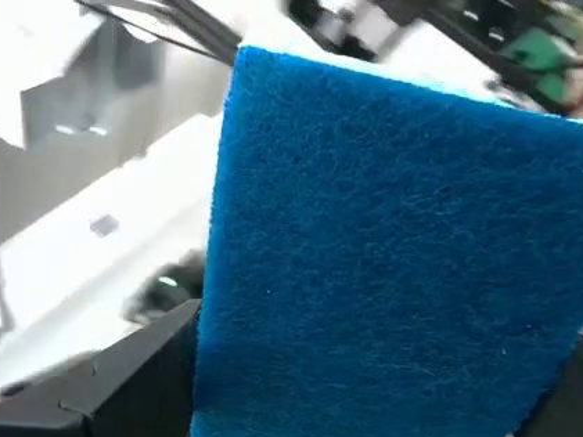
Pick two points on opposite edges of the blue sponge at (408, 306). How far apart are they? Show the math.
Physical size ≈ 6.2 cm
Opposite edges: (208, 256), (572, 347)
Apparent size = √((572 - 208)² + (347 - 256)²) = 375 px
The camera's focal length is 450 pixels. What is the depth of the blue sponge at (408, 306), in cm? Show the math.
Distance from the camera = focal length × physical size / apparent size = 450 × 6.2 / 375 = 7.4 cm
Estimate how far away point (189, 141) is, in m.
3.652
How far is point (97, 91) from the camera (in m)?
2.598
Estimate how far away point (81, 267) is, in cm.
315.7
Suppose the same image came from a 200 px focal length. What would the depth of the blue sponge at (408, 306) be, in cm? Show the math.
Distance from the camera = focal length × physical size / apparent size = 200 × 6.2 / 375 = 3.3 cm
